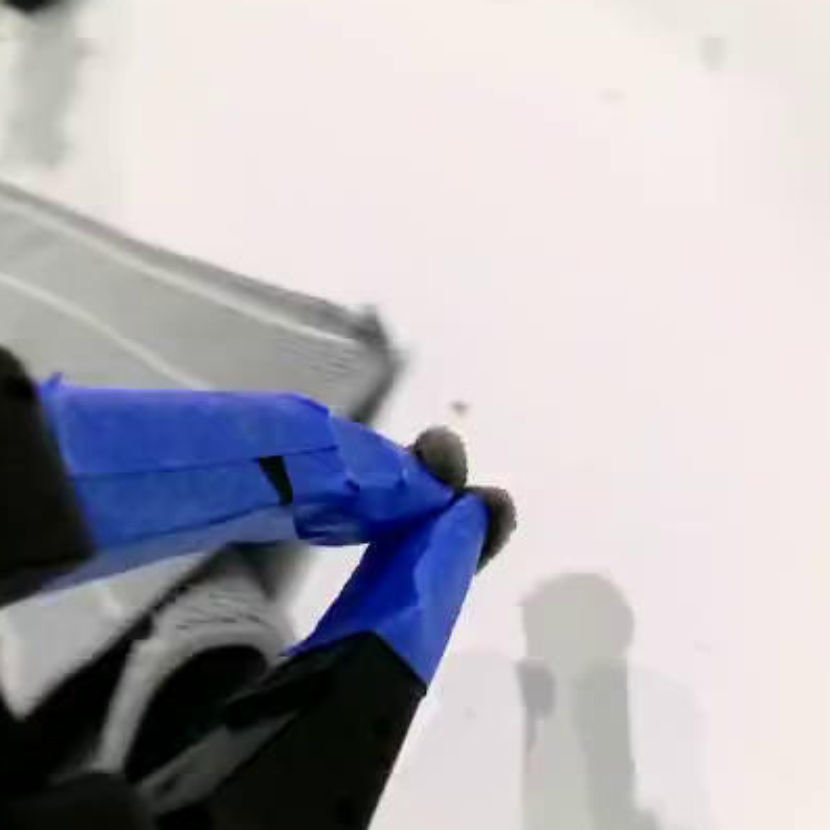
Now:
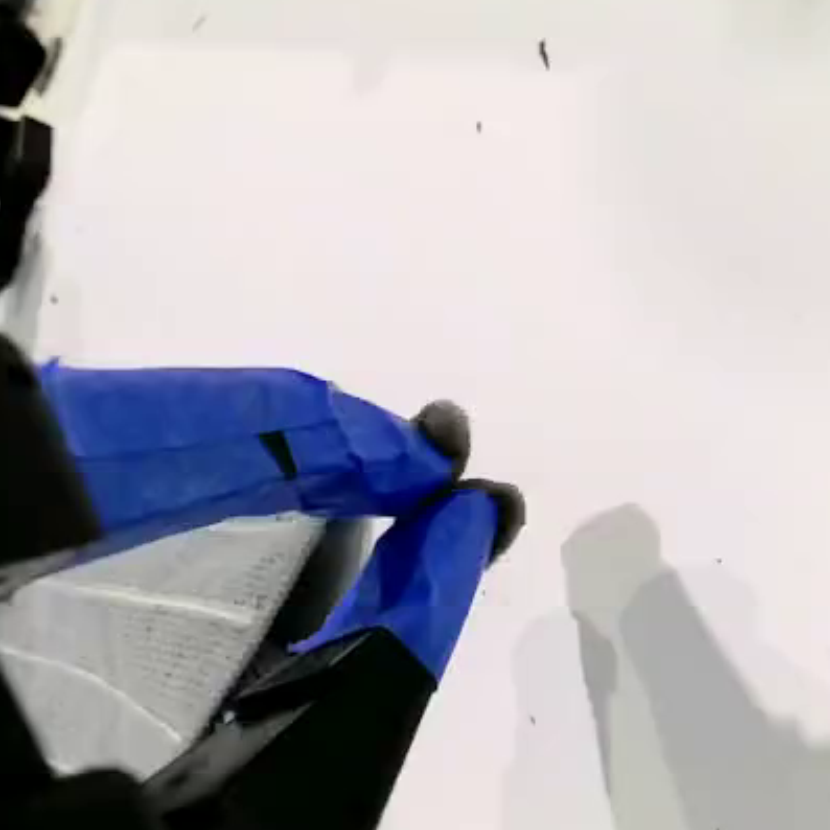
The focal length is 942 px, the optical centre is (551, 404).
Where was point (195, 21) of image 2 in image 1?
out of view
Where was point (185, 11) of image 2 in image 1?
out of view
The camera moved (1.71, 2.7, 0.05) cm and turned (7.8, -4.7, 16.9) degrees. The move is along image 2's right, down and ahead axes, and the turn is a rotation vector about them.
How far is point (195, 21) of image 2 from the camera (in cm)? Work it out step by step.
In image 1: out of view, so can't triangulate
Depth by eye ~ 38.1 cm
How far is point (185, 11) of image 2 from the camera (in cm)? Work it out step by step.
In image 1: out of view, so can't triangulate
Depth by eye ~ 39.2 cm
